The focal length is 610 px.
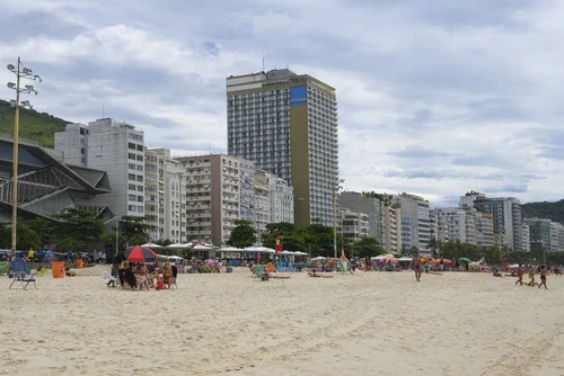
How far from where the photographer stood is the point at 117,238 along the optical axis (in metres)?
73.4

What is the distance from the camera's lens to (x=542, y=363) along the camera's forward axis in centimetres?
1125

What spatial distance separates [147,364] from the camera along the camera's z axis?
8638mm

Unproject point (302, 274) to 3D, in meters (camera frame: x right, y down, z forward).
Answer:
(1.79, 7.41, 52.32)

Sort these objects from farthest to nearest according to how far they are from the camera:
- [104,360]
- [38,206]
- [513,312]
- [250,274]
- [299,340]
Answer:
1. [38,206]
2. [250,274]
3. [513,312]
4. [299,340]
5. [104,360]

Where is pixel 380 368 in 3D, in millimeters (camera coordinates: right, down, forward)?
(1555, 2854, 9608)

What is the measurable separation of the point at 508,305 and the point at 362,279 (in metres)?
19.9

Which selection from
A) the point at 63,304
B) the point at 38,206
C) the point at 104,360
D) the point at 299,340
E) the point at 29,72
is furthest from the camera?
the point at 38,206

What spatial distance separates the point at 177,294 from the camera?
22.3m

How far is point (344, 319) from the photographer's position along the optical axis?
1530 centimetres

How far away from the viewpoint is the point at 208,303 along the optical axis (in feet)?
61.0

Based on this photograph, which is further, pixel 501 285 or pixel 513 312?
pixel 501 285

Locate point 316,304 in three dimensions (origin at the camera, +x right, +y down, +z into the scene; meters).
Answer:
(1.08, 3.68, 19.19)

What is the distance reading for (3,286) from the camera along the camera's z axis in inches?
910

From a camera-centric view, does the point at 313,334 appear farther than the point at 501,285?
No

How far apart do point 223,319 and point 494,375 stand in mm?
6463

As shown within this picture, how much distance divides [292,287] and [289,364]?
20.7m

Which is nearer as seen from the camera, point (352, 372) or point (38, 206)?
point (352, 372)

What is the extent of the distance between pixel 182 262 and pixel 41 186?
95.4ft

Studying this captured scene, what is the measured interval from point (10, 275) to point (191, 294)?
6.87 metres

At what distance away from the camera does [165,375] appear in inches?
315

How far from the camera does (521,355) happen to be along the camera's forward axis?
1190cm

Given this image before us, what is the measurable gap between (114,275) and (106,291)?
3.95m
